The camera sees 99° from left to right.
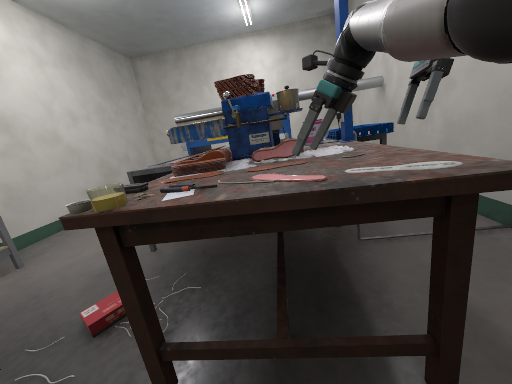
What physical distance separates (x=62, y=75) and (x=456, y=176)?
4.801 metres

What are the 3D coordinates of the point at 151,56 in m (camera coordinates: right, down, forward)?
(-2.384, -3.091, 4.974)

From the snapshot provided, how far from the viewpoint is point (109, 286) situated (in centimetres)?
155.2

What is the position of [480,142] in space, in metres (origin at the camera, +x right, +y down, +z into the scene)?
(1.693, -0.373, 1.644)

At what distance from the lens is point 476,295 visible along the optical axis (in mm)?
1018

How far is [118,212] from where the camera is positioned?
55.7 cm

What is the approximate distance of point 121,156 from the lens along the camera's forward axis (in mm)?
4386

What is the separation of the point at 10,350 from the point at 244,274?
4.149 feet

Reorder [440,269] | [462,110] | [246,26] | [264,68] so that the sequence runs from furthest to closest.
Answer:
[264,68], [246,26], [462,110], [440,269]

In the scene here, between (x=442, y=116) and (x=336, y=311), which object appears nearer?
(x=336, y=311)

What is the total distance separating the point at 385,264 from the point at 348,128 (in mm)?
870

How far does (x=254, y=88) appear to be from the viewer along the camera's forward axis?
126.7cm

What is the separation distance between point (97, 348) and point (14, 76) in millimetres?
3566

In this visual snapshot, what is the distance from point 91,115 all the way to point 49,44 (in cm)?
103.9

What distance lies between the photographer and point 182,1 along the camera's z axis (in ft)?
10.957

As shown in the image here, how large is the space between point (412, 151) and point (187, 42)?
5397mm

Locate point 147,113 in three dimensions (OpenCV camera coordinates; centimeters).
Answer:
(-265.1, -191.8, 532.6)

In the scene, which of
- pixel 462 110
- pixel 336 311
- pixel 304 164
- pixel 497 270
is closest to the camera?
pixel 304 164

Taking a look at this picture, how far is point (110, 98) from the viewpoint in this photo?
14.051 ft

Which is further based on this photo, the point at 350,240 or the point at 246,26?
the point at 246,26

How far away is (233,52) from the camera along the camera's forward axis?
15.716 feet

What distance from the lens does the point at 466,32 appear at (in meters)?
0.150

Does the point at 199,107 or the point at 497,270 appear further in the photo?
the point at 199,107
